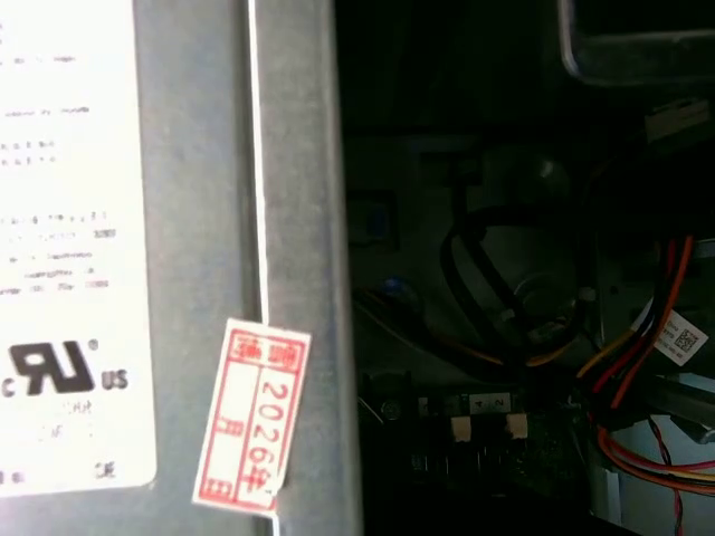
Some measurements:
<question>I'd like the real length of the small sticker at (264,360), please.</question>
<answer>1.5 centimeters.</answer>
